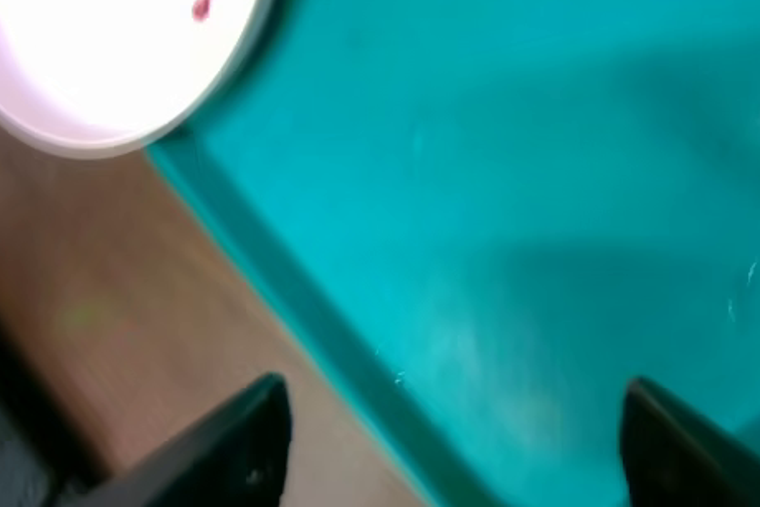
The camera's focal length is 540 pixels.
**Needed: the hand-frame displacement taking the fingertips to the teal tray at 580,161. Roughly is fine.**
Right by 0.04 m, up by 0.01 m, forward by 0.10 m

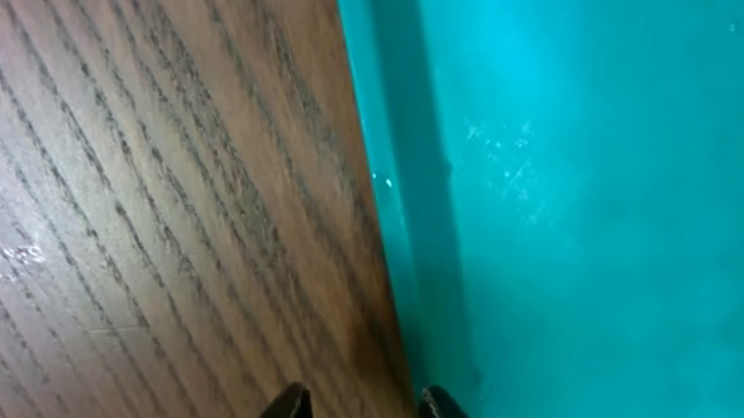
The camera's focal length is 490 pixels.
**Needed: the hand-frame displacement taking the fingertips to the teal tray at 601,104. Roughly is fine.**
Right by 0.05 m, up by 0.05 m, forward by 0.03 m

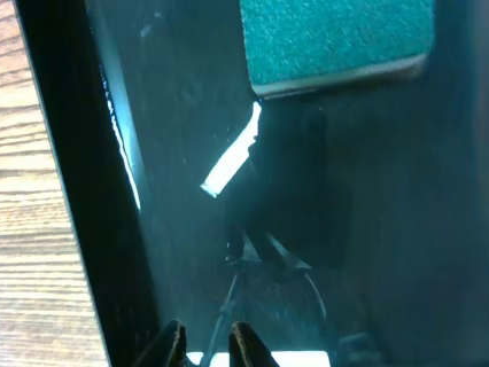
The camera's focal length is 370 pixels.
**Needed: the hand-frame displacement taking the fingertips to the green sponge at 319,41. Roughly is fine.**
Right by 0.04 m, up by 0.07 m, forward by 0.06 m

